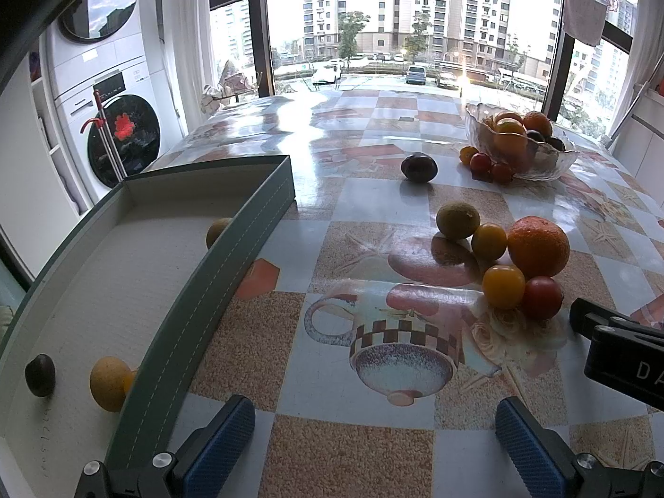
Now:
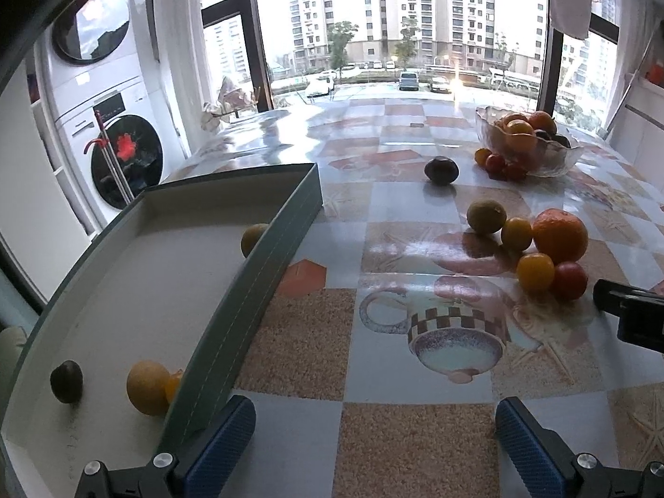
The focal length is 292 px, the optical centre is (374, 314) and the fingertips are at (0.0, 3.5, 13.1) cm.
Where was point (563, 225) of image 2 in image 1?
[541, 235]
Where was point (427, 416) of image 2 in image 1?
[359, 438]
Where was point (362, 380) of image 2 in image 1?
[296, 392]
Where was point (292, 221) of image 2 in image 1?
[257, 217]
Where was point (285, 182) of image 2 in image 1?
[257, 174]
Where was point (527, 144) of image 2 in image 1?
[516, 145]
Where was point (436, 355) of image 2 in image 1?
[377, 372]
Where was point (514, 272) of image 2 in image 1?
[480, 284]
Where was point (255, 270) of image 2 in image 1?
[214, 267]
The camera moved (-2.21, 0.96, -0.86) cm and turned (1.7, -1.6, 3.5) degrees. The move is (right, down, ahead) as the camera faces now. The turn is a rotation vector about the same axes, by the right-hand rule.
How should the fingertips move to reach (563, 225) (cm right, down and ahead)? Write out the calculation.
Same point in image 1: (541, 235)
Lens distortion: too large to triangulate
Estimated depth ≈ 14.4 cm
Right of the camera ≈ 11.5 cm
Down from the camera ≈ -5.4 cm
Offset = (right, down, depth) − fingertips = (11.5, -5.4, 14.4) − (0.0, 3.5, 13.1) = (11.5, -8.9, 1.3) cm
Between the fingers? no
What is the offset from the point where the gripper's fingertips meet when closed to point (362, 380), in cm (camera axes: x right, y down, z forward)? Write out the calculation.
Same point in image 1: (296, 392)
Lens distortion: small
Corrected for the turn = (296, 392) rotated by (-1.7, 1.6, -3.5) degrees = (309, 405)
Disparity in x = 309 − 362 = -53 px
Pixels from centre = 309 − 374 = -65 px
Depth = (focal length × move right − pixels from centre × move ahead) / disparity = (292 × (-2.21) − (-65) × (-0.86)) / (-53) = (-645.32 − 55.9) / (-53) = -701.22 / (-53) = 13.2 cm
Right of the camera = (x − centre x) × depth / focal length = (362 − 374) × 13.2 / 292 = -0.5 cm
Down from the camera = (y − centre y) × depth / focal length = (380 − 314) × 13.2 / 292 = 3.0 cm
Offset = (right, down, depth) − fingertips = (-0.5, 3.0, 13.2) − (0.0, 3.5, 13.1) = (-0.5, -0.5, 0.1) cm
Between the fingers? yes
